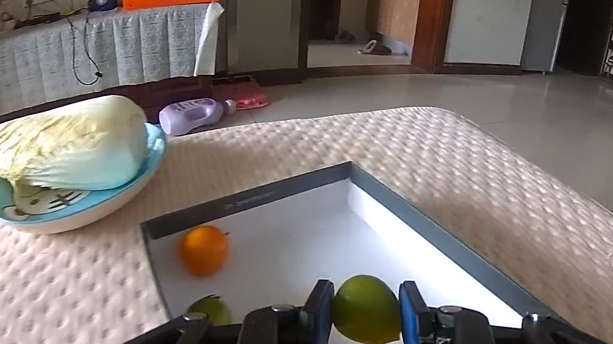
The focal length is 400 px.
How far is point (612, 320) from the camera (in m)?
0.246
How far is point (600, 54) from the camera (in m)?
3.352
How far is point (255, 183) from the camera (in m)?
0.362
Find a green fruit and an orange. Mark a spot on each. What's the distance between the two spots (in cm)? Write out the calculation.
Green fruit: pixel (366, 314), depth ≈ 13.5 cm
Orange: pixel (203, 249), depth ≈ 24.2 cm
Offset in the image plane ≈ 10.6 cm
Depth offset = 24.2 - 13.5 = 10.7 cm
Total distance = √(offset in the image plane² + depth offset²) = √(10.6² + 10.7²) = 15.1 cm
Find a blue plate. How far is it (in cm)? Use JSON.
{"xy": [57, 213], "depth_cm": 25.8}
